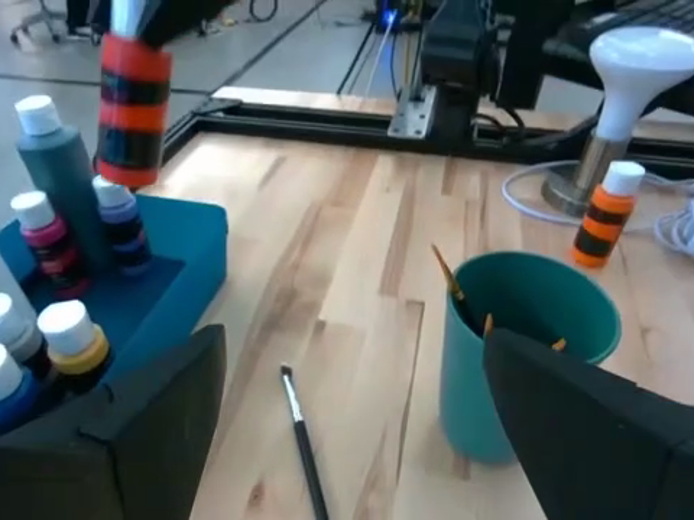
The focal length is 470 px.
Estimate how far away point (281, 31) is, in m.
4.132
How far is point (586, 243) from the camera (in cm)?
43.9
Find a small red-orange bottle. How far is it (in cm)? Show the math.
Position in the image: (613, 201)
Edge pixels: (589, 206), (625, 220)
Apparent size = √((625 − 589)² + (220 − 206)²) = 39 px
True size ≈ 3.2 cm
Distance from the camera = focal length × true size / apparent size = 470 × 3.2 / 39 = 38.6 cm
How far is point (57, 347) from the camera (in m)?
0.271
